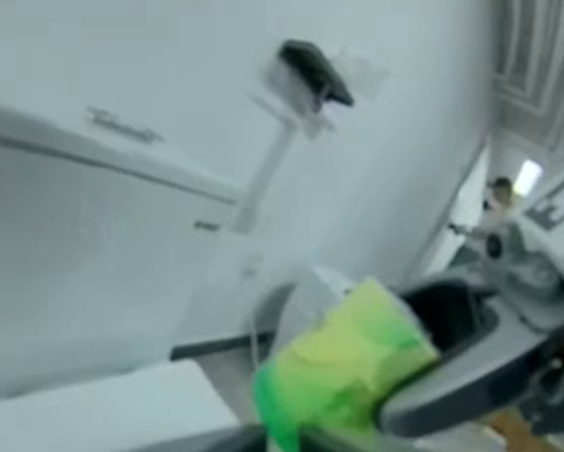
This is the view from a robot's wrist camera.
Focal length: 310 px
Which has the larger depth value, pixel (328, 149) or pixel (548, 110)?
pixel (548, 110)
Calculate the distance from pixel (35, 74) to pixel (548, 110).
371.8 cm
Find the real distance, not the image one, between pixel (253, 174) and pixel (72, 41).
58.1 cm
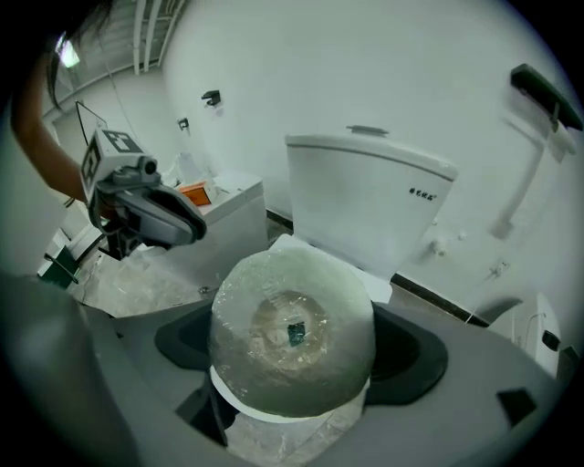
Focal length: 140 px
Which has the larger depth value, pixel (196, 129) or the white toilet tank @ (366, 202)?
pixel (196, 129)
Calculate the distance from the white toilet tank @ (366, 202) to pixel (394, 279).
72.9 cm
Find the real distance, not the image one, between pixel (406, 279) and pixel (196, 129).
248.8 cm
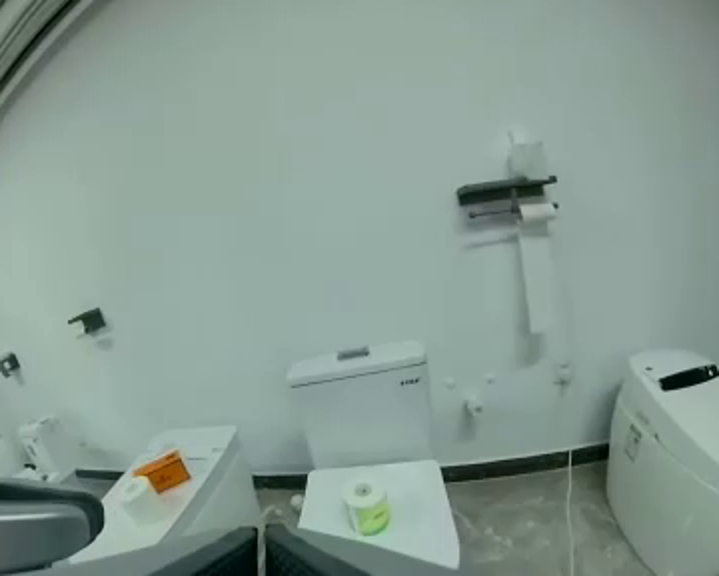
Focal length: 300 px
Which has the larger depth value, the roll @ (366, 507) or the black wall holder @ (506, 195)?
the black wall holder
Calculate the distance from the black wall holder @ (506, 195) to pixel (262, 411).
119.5 cm
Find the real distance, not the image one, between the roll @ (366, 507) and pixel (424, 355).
38.3 cm
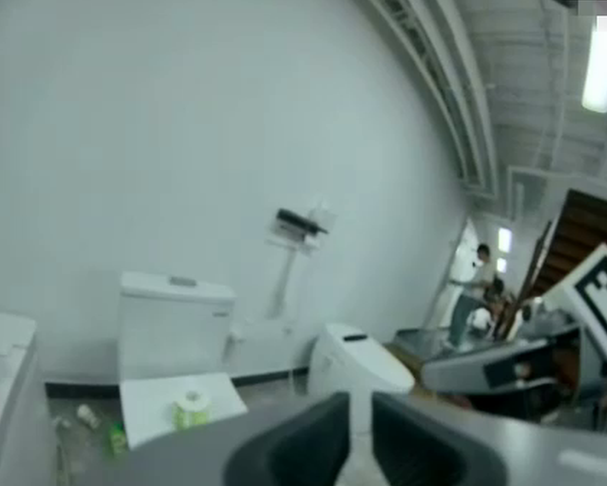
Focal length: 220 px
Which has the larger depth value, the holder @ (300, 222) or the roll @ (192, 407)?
the holder
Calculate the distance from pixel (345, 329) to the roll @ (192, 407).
113.8 cm
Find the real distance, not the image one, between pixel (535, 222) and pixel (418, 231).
243.0 cm
